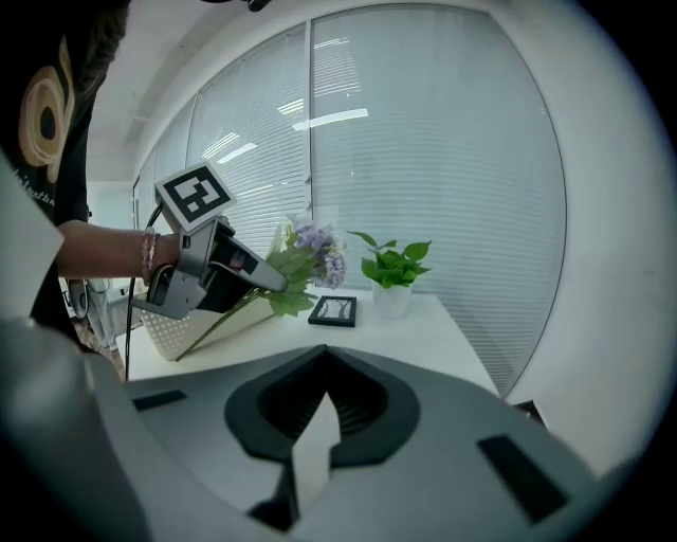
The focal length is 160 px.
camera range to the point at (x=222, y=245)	151 mm.
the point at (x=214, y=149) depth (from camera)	700 mm.
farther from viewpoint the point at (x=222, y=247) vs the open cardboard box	Not in this picture.
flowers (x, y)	(x=310, y=242)
